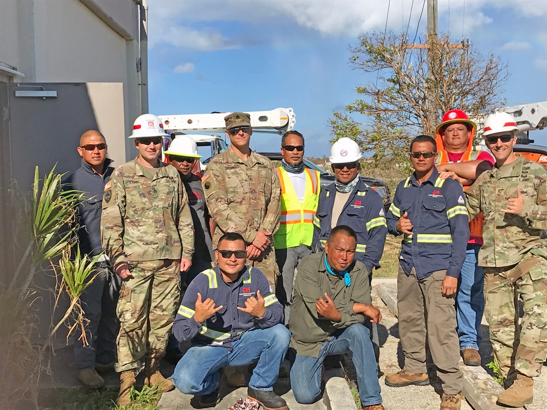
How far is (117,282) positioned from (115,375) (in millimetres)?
818

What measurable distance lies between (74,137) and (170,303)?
6.97 feet

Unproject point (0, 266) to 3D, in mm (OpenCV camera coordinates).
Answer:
(-2431, 547, 4449)

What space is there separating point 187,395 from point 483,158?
3.43 m

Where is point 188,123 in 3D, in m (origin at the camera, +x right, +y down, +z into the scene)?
(-2.17, -2.07, 12.76)

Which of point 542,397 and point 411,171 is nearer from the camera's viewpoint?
point 542,397

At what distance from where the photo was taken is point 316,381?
3.99 m

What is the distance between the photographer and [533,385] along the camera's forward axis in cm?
402

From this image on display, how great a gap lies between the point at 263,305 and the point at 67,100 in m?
2.91

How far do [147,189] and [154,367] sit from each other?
1489 millimetres

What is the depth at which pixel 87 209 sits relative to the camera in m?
4.26

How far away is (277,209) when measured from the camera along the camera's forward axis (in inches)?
178

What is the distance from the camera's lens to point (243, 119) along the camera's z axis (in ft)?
14.9

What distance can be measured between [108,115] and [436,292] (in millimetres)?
3671

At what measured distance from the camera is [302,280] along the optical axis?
13.3ft

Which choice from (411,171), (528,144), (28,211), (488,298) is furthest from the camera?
(411,171)

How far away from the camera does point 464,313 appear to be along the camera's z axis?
4766 mm

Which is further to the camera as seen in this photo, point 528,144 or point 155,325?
point 528,144

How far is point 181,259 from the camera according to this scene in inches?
167

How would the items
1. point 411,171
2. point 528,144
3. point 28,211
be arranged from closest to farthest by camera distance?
point 28,211, point 528,144, point 411,171

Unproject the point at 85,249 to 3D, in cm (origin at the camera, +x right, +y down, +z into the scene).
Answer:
(-162, 38, 432)

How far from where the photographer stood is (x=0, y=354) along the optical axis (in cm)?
329

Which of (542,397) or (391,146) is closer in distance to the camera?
(542,397)
